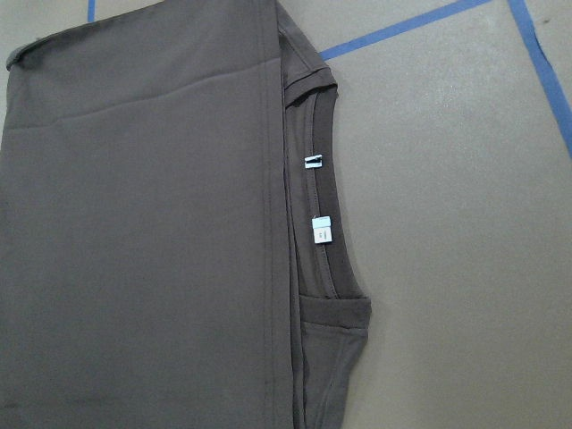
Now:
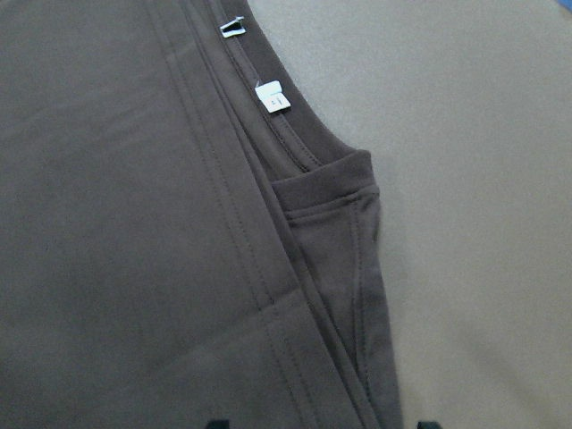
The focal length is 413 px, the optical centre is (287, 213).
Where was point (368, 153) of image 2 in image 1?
[370, 301]
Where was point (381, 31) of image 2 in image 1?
[422, 195]
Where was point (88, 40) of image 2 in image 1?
[220, 142]
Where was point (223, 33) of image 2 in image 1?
[306, 164]
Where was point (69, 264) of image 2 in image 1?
[172, 305]
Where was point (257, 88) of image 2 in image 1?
[314, 219]
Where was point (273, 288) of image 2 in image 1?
[277, 372]
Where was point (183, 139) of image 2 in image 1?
[256, 242]
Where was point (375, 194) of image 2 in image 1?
[360, 336]
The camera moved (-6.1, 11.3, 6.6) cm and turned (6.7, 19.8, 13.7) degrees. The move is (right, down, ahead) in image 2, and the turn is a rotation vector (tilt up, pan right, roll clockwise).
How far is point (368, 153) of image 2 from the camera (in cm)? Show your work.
In image 1: (370, 301)
Lens distortion: small
With the camera's turn undone = (370, 301) rotated by (-6.7, -19.8, -13.7) degrees = (252, 345)
Shift in y = 345 − 153 = 192 px
Pixels from centre = 345 − 213 = 132 px
Depth = (focal length × move down − pixels from centre × move ahead) / shift = (413 × 11.3 − 132 × 6.6) / 192 = (4666.9 − 871.2) / 192 = 3795.7 / 192 = 19.8 cm
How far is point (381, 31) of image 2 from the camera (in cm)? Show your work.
In image 1: (422, 195)
Lens distortion: small
With the camera's turn undone = (422, 195) rotated by (-6.7, -19.8, -13.7) degrees = (274, 230)
Shift in y = 230 − 31 = 199 px
Pixels from centre = 230 − 213 = 17 px
Depth = (focal length × move down − pixels from centre × move ahead) / shift = (413 × 11.3 − 17 × 6.6) / 199 = (4666.9 − 112.2) / 199 = 4554.7 / 199 = 22.9 cm
